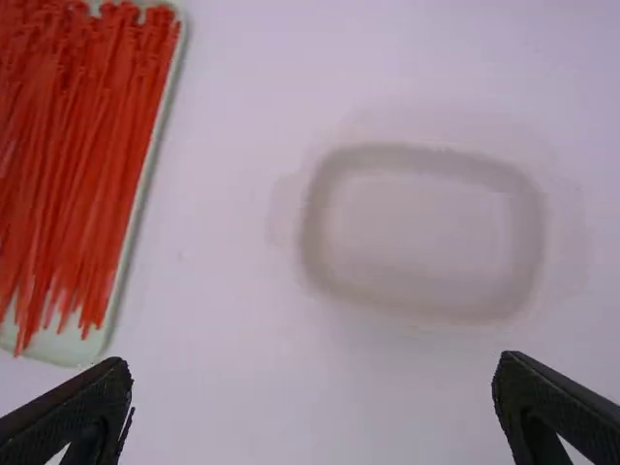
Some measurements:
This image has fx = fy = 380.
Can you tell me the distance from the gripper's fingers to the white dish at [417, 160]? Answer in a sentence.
From the end effector fingertips to the white dish at [417, 160] it is 26.4 centimetres.
